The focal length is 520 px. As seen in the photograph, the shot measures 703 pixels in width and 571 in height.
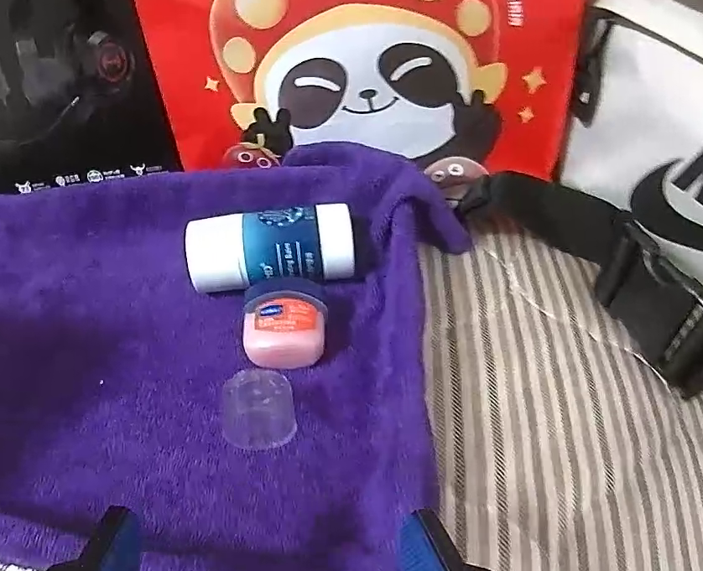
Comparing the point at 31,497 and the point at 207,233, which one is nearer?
the point at 31,497

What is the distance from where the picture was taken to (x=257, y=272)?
0.230 meters

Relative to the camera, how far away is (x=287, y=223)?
0.757 ft

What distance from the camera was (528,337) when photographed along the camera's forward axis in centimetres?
23.1

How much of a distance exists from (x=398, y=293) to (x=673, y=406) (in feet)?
0.463

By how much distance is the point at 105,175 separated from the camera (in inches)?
12.68

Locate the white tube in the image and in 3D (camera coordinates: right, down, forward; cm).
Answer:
(270, 246), at (-3.5, -1.8, 22.8)

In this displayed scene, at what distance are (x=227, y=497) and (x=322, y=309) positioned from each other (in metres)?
0.086

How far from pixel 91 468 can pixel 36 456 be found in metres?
0.031

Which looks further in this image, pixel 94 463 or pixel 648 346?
pixel 648 346

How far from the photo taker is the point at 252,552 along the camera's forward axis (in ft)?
0.510

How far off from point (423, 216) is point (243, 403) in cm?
13.0

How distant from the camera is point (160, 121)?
297mm

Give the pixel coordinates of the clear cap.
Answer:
(259, 413)

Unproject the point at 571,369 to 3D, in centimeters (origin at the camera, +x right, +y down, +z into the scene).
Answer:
(10.1, 3.4, 21.8)

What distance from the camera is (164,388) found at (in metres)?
0.208

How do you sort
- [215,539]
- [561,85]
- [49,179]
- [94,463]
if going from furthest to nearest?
[49,179] > [561,85] > [94,463] > [215,539]

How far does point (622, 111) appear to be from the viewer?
0.242 meters

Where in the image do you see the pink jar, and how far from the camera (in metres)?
[284, 336], 0.203 metres

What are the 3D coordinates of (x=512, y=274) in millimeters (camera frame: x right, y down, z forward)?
(86, -8, 266)
